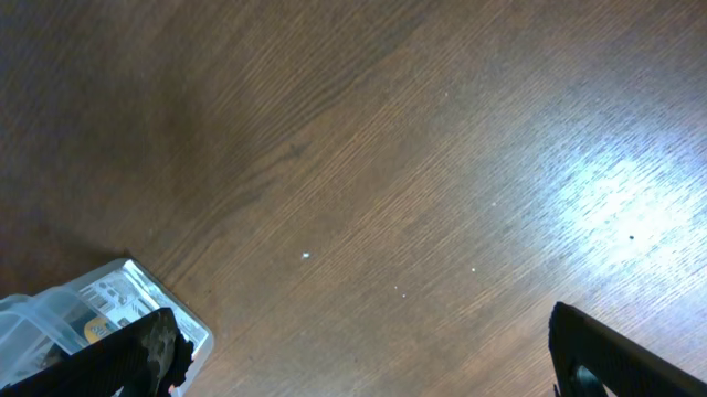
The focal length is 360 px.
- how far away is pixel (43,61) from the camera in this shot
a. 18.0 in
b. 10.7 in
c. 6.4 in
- b
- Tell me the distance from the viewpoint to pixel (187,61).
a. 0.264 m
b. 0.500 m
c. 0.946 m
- a
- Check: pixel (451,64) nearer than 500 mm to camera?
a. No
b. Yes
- b
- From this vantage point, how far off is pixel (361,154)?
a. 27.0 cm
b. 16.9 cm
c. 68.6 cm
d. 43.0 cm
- a
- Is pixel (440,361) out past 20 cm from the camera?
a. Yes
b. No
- a
